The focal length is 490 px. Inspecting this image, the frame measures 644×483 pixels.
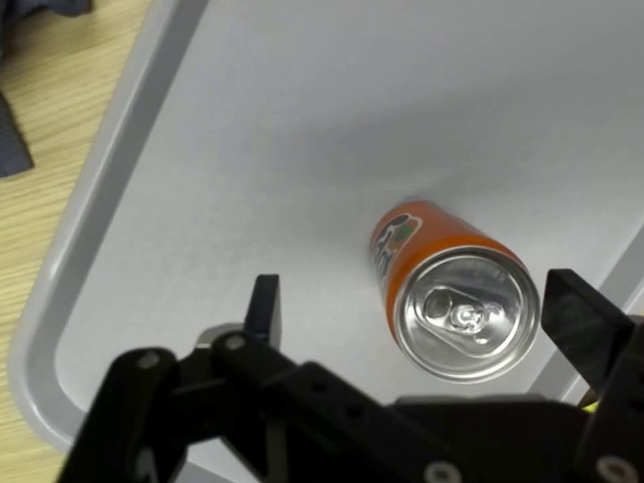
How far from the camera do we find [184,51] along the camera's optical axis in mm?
259

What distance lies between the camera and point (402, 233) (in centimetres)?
23.5

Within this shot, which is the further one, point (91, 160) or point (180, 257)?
point (180, 257)

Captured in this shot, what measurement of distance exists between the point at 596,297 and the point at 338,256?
0.165m

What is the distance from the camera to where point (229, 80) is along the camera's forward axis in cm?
26.9

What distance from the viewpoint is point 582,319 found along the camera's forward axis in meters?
0.138

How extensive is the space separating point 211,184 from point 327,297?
0.094 m

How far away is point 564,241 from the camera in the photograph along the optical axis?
0.285 metres

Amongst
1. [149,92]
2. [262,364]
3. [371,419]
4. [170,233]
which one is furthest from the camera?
[170,233]

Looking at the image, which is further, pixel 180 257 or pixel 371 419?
pixel 180 257

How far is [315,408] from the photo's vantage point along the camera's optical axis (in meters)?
0.087

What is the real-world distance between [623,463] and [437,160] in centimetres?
22.0

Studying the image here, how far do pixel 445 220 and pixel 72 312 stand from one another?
0.225 meters

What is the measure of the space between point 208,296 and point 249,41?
0.481 feet

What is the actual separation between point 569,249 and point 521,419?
0.222m

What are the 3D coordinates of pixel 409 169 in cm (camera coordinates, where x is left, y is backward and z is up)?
(-4.9, -27.8, 4.1)

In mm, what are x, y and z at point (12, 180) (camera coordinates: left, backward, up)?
(179, -283, 35)

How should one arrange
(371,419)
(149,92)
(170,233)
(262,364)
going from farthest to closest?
(170,233)
(149,92)
(262,364)
(371,419)

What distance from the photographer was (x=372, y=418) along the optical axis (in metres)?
0.084

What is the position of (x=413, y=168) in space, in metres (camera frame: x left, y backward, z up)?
(-0.052, -0.278, 0.041)

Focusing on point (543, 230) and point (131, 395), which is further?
point (543, 230)

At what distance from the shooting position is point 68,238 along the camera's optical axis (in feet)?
0.870

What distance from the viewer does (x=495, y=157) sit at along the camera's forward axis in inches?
10.84
